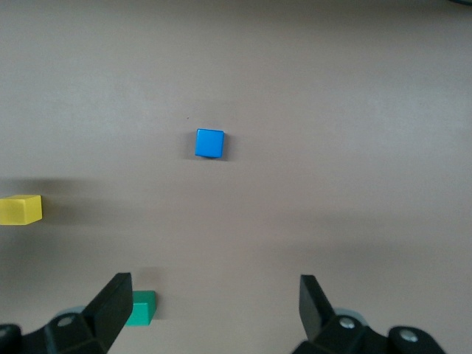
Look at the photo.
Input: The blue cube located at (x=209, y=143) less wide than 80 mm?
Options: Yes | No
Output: Yes
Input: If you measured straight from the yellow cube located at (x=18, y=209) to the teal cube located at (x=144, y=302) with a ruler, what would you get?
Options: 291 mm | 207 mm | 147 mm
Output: 291 mm
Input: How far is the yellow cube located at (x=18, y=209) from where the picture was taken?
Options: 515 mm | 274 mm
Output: 515 mm
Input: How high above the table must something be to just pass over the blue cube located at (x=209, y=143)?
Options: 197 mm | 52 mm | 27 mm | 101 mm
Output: 52 mm
